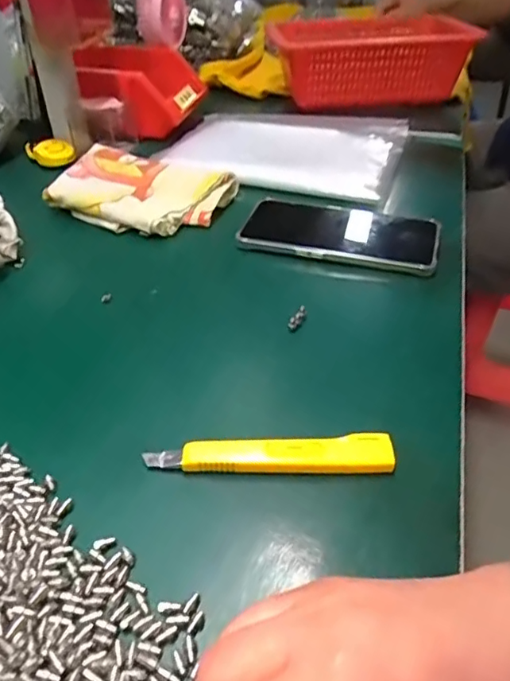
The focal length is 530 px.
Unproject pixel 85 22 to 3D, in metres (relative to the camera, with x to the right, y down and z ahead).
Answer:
(-0.170, -0.317, 0.533)

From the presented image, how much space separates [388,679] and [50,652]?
0.455 feet

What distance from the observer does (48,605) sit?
23.6cm

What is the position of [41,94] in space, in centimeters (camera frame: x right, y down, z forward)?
(-24.4, -28.1, 61.0)

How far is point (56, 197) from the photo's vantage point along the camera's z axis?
20.02 inches

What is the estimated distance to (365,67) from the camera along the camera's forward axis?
70.0cm

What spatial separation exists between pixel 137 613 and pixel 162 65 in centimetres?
67.1

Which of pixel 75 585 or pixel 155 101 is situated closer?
pixel 75 585

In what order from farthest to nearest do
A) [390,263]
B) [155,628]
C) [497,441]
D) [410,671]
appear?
[497,441], [390,263], [155,628], [410,671]

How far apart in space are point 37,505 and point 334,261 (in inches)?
11.35

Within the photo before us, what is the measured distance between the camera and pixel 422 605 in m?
0.188

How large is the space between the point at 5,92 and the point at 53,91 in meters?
0.051

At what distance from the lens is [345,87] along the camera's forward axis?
2.366ft

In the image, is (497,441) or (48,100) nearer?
(48,100)

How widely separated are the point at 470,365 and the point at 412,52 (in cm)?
66.1

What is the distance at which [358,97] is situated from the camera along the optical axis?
0.748 meters

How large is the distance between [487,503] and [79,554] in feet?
4.190

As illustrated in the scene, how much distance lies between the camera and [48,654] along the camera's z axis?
0.717ft

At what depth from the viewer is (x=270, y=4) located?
136.2 centimetres

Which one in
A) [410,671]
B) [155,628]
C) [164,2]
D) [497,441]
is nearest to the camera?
[410,671]

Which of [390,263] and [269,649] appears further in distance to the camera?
[390,263]

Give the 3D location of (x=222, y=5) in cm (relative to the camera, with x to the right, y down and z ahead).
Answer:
(-5.3, -53.9, 85.8)

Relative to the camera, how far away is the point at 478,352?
3.678 ft
